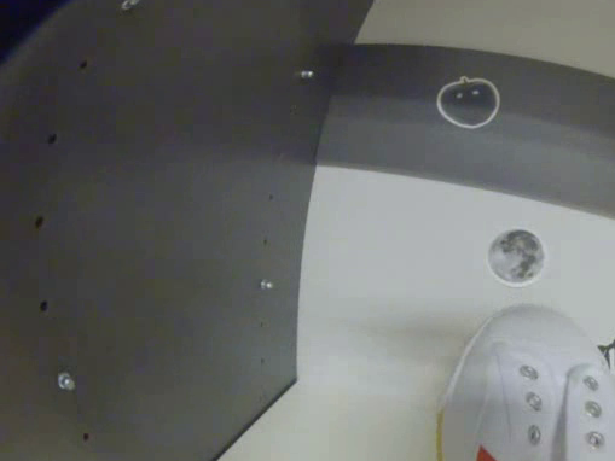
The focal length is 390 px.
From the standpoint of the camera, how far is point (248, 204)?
0.832 feet

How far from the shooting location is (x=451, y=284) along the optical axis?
0.262 m

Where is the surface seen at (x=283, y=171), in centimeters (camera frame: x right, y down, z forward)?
(-2.0, -4.7, 27.7)

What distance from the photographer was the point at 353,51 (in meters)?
0.285

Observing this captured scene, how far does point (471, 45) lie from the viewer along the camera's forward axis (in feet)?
0.794

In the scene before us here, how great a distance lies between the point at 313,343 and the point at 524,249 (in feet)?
0.643

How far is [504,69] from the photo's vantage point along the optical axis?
0.233m

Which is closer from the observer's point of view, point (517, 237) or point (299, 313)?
point (517, 237)

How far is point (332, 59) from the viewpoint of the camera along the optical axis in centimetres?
27.9

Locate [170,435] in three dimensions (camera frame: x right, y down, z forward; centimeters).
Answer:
(-10.0, 12.7, 20.1)

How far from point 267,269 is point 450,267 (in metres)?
0.133

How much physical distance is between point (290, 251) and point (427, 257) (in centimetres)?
10.6

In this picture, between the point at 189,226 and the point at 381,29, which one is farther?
the point at 381,29

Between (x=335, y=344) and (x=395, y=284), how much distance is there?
82 mm

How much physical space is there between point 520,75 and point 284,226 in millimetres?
209

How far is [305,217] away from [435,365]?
169mm

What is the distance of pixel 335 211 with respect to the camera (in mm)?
299

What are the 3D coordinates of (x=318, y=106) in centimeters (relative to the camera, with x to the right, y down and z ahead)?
(0.0, -10.7, 28.8)

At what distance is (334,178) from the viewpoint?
0.297m

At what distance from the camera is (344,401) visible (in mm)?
308
